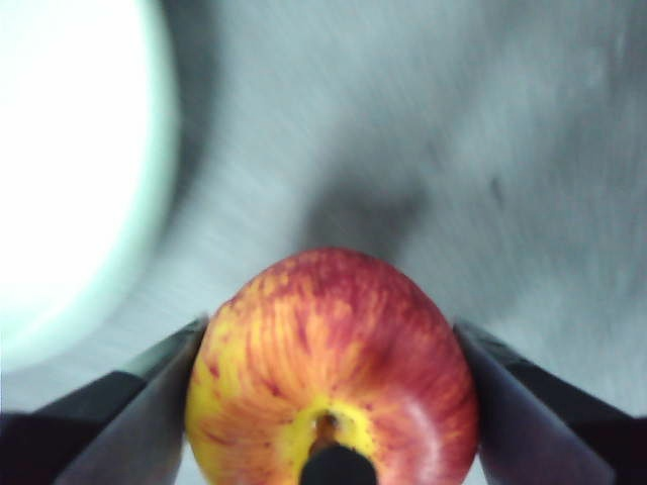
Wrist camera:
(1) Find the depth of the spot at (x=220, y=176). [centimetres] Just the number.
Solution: 17.0
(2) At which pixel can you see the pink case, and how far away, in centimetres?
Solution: Can't see any pink case.
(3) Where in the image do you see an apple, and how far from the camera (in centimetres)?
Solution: (x=332, y=372), 9.0 centimetres
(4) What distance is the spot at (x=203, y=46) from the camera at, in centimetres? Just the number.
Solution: 16.2
